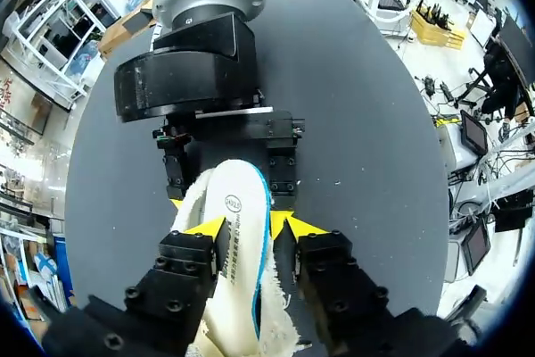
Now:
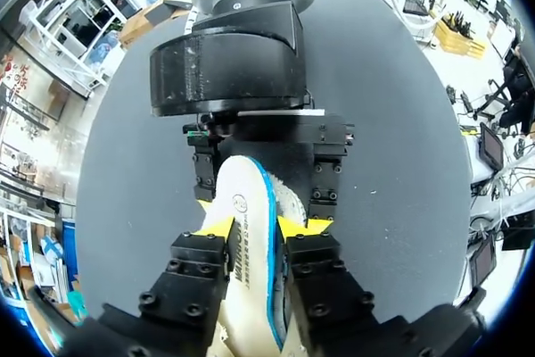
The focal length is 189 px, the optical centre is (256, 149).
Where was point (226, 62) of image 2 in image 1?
[163, 75]
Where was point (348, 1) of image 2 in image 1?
[312, 1]
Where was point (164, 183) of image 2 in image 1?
[141, 187]
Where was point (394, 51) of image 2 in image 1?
[359, 46]
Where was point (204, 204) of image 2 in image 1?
[176, 203]
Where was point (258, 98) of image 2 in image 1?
[189, 102]
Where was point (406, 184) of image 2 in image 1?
[372, 173]
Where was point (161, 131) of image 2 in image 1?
[137, 138]
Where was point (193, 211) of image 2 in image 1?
[168, 209]
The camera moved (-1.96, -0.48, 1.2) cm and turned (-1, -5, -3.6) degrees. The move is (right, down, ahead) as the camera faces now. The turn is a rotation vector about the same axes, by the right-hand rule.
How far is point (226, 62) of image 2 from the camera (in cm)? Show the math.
Same point in image 1: (163, 75)
Lens distortion: too large to triangulate
Depth by eye ≈ 5.3 cm
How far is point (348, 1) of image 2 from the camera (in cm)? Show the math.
Same point in image 1: (312, 1)
Lens distortion: too large to triangulate
Depth by eye ≈ 25.2 cm
